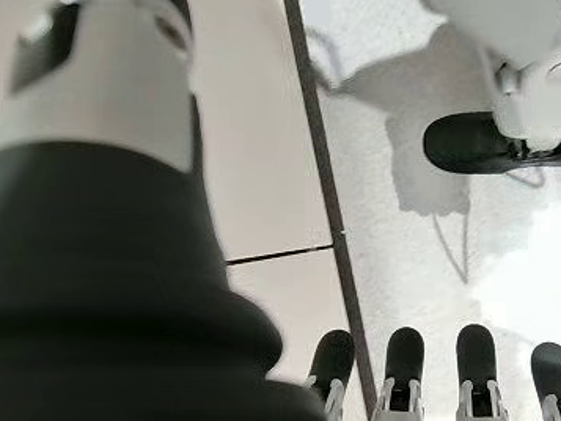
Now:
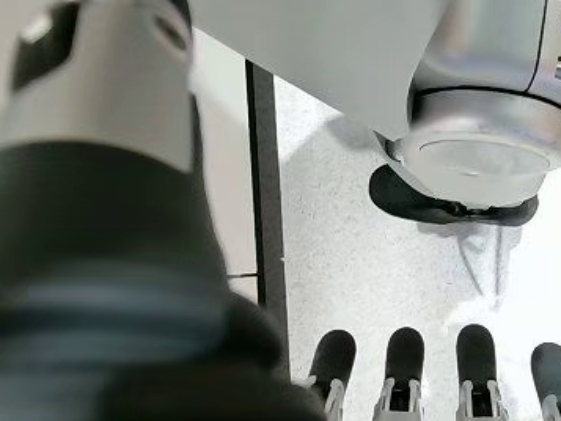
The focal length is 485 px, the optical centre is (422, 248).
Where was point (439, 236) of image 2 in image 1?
[500, 185]
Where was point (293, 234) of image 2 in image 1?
[351, 204]
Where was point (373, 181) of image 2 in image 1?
[424, 140]
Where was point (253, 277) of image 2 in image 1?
[327, 248]
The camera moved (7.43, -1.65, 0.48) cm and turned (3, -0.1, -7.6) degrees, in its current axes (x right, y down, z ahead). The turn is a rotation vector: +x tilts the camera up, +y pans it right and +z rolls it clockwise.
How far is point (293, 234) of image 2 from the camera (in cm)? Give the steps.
In image 1: (351, 204)
Lens distortion: small
Without the rotation = (351, 204) rotated by (-3, 0.1, 7.6) degrees = (357, 221)
Parallax in x = 357 - 293 = 64 px
Pixels from centre = 357 - 422 = -65 px
Depth = (focal length × move right - pixels from centre × move ahead) / parallax = (485 × 7.43 - (-65) × 0.48) / 64 = (3603.55 - (-31.2)) / 64 = 3634.75 / 64 = 56.8 cm
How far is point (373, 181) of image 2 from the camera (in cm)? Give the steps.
In image 1: (424, 140)
Lens distortion: small
Without the rotation = (424, 140) rotated by (-3, 0.1, 7.6) degrees = (437, 168)
Parallax in x = 437 - 373 = 64 px
Pixels from centre = 437 - 422 = 15 px
Depth = (focal length × move right - pixels from centre × move ahead) / parallax = (485 × 7.43 - 15 × 0.48) / 64 = (3603.55 - 7.2) / 64 = 3596.35 / 64 = 56.2 cm
